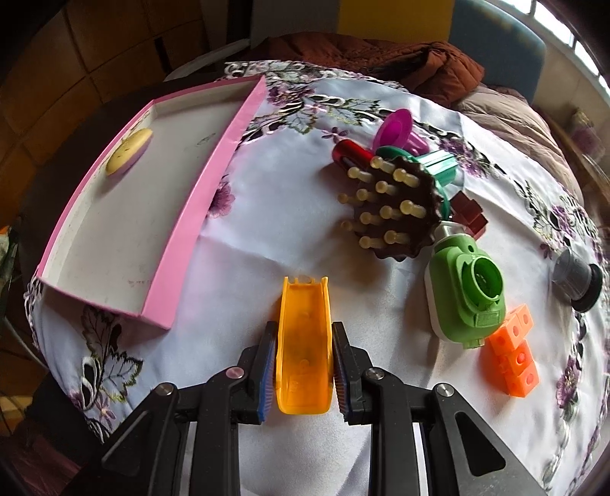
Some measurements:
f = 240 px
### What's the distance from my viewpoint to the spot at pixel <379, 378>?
0.074 m

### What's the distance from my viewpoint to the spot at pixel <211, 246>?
0.151 m

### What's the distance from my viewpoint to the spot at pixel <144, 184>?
0.184 m

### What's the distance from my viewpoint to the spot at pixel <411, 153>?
0.161 m

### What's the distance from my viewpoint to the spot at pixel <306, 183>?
0.176 m

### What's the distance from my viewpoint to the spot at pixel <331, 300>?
0.138 m

